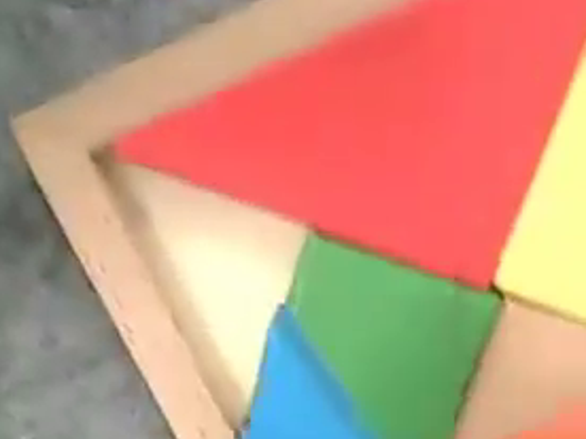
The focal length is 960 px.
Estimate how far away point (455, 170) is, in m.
0.162
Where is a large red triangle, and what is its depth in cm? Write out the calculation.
Pixel: (391, 136)
Edges: (378, 18), (496, 265)
Size in pixels = sqrt((496 - 378)**2 + (265 - 18)**2) = 274 px
Actual size ~ 4.5 cm
Distance = focal length * actual size / size in pixels = 960 * 4.5 / 274 = 15.8 cm
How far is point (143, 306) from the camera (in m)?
0.162
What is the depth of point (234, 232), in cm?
16.9
